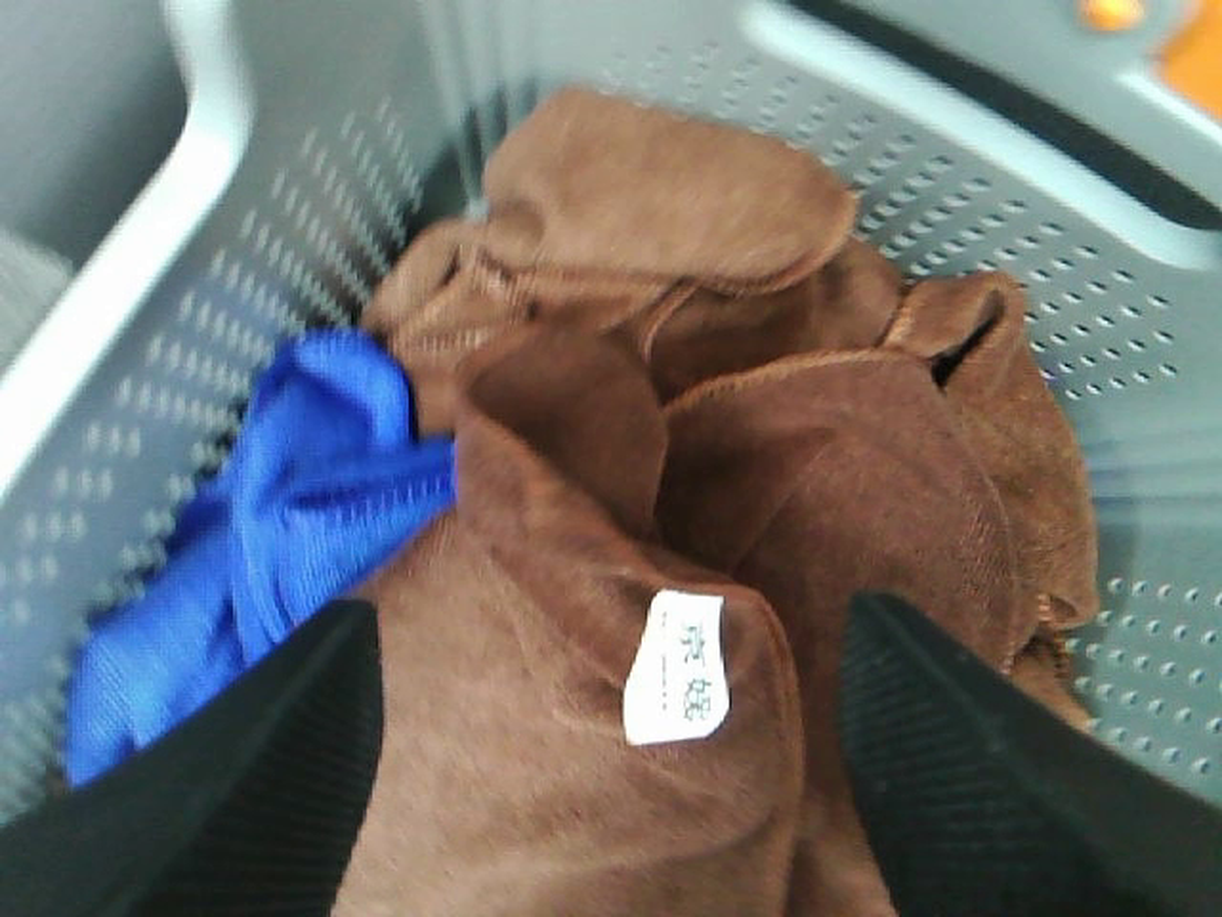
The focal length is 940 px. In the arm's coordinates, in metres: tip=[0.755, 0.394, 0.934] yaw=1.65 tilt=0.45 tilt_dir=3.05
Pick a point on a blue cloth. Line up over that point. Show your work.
Blue cloth: pixel (329, 482)
Going straight down, the gripper lands at: (566, 592)
Gap right in the picture ≈ -0.057 m
Gap up in the picture ≈ 0.024 m
Picture right, in the arm's axes = (cos(yaw), sin(yaw)) = (cos(1.65), sin(1.65)) = (-0.079, 0.997)
Picture up, in the arm's axes = (-sin(yaw), cos(yaw)) = (-0.997, -0.079)
Move = gap right × picture right + gap up × picture up = -0.057 × (-0.079, 0.997) + 0.024 × (-0.997, -0.079) = (-0.019, -0.059) m
Target = tip + move = (0.755, 0.394) + (-0.019, -0.059) = (0.736, 0.335) m
Distance to move = √((-0.019)² + (-0.059)²) = 0.062 m
Already lined up (within 0.02 m)? 0.062 ≥ 0.02, so no
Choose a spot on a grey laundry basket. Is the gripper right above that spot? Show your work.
Grey laundry basket: pixel (346, 123)
Going straight down, the gripper lands at: (566, 592)
Gap right in the picture ≈ -0.049 m
Gap up in the picture ≈ 0.101 m
Picture right, in the arm's axes = (cos(yaw), sin(yaw)) = (cos(1.65), sin(1.65)) = (-0.079, 0.997)
Picture up, in the arm's axes = (-sin(yaw), cos(yaw)) = (-0.997, -0.079)
Move = gap right × picture right + gap up × picture up = -0.049 × (-0.079, 0.997) + 0.101 × (-0.997, -0.079) = (-0.097, -0.057) m
Target = tip + move = (0.755, 0.394) + (-0.097, -0.057) = (0.658, 0.337) m
Distance to move = √((-0.097)² + (-0.057)²) = 0.113 m
Lined up (within 0.02 m)? 0.113 ≥ 0.02, so no
